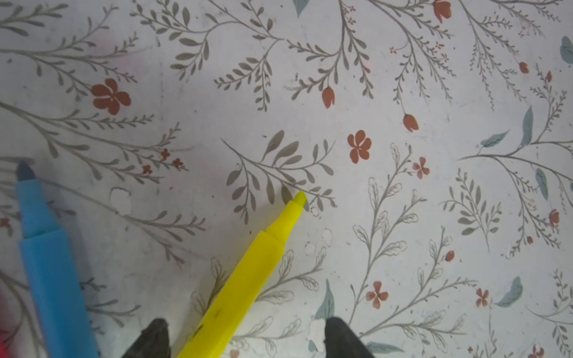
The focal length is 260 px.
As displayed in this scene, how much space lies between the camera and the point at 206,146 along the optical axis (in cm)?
12.1

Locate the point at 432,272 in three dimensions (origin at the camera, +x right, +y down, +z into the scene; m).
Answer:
(0.087, 0.053, 0.174)

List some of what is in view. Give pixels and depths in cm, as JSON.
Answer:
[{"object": "blue pen", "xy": [55, 288], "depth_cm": 8.5}, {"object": "yellow pen", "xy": [241, 275], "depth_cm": 11.6}]

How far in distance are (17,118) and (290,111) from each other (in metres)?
0.118

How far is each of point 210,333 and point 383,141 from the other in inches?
5.19

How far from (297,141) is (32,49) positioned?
0.396 feet

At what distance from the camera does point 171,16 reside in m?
0.116

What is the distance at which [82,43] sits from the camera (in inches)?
3.97

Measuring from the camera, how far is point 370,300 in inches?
6.11

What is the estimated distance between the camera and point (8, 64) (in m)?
0.090

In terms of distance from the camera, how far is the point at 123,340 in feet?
0.340

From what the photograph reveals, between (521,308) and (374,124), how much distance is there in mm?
164

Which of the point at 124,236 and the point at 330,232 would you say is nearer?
the point at 124,236

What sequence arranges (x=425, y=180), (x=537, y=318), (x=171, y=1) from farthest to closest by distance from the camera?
(x=537, y=318) > (x=425, y=180) > (x=171, y=1)

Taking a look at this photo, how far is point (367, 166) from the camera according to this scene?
0.516 feet

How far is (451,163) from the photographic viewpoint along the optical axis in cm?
18.3

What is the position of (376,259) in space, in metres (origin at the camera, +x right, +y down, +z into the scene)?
(0.049, 0.043, 0.158)
